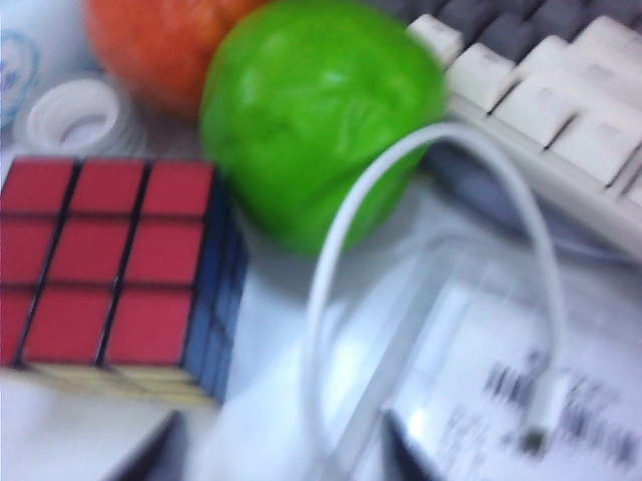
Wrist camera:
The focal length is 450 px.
Which direction, left or right, aligns the end effector with the keyboard near (542,111)? -> Right
Where's the waxy green fruit near (321,120) relative to you, gripper frame, all three ways? No need to be exact. Write numbers in words. -> Right six millimetres, up forty-six millimetres and forward fifty-five millimetres
How much more forward travel do the fingers need to be level with the keyboard near (542,111)? No need to be exact. Write numbers in words. -> One hundred two millimetres
on the wrist cam picture how far up or down is the keyboard near (542,111) from where the fingers aim
No need to be exact. Write numbers in words. -> Up thirty-five millimetres
